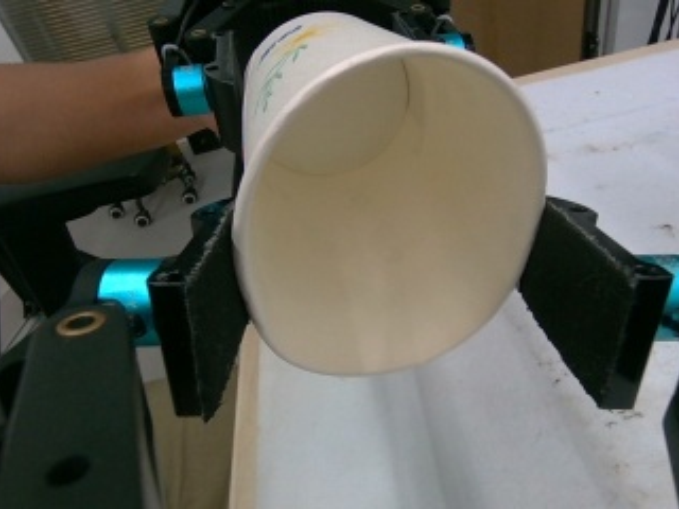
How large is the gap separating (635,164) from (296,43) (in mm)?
337

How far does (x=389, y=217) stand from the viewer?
12.6 centimetres

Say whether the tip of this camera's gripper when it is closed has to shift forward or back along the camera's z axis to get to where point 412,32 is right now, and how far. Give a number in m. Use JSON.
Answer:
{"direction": "forward", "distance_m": 0.036}

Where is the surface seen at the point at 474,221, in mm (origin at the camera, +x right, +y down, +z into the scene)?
(31, -8, 106)

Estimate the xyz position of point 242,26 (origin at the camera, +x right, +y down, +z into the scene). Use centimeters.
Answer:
(-3.5, -8.2, 16.6)

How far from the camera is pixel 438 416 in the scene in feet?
0.684

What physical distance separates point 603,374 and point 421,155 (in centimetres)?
7.2

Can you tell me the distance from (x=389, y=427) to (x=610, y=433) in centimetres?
9.2

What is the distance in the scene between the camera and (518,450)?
7.38 inches

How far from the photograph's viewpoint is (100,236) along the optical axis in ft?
5.818

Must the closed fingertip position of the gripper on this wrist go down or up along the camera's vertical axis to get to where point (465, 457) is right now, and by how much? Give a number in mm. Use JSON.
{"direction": "down", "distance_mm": 78}

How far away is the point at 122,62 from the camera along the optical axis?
1.006ft

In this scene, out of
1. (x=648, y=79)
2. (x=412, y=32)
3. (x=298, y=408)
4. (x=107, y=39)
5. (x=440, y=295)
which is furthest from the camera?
(x=107, y=39)

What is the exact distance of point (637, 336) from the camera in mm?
70

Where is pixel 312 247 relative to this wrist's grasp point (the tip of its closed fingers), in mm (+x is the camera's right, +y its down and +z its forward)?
(-18, -8, 5)

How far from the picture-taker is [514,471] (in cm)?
18.1

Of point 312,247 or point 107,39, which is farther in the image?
point 107,39

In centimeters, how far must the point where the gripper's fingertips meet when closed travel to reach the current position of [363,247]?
1.4

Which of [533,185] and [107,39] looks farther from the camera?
[107,39]

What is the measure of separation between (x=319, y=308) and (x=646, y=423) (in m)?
0.164

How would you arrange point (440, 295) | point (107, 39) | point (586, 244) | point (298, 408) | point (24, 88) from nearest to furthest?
point (586, 244) → point (440, 295) → point (298, 408) → point (24, 88) → point (107, 39)

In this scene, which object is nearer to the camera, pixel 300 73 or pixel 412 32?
pixel 300 73

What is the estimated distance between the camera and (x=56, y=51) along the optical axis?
2.156m

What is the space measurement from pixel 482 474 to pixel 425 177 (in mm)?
129

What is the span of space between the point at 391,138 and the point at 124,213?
1.974 meters

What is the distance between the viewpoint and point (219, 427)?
14.03 inches

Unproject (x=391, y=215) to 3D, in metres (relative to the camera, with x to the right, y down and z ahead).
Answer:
(0.014, -0.011, 0.126)
